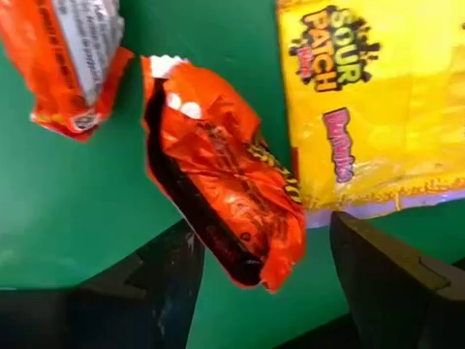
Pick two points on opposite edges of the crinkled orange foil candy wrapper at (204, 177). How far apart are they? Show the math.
True size ≈ 3.1 cm
Edge pixels: (173, 202), (261, 133)
Size in pixels = √((261 - 173)² + (202 - 133)²) = 112 px
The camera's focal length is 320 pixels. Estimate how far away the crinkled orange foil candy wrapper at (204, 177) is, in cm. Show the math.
Depth = focal length × true size / size in pixels = 320 × 3.1 / 112 = 8.9 cm
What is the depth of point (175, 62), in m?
0.08
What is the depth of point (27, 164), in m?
0.10
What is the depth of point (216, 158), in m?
0.08
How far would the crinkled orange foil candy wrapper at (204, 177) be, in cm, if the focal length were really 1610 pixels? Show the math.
Depth = focal length × true size / size in pixels = 1610 × 3.1 / 112 = 44.6 cm
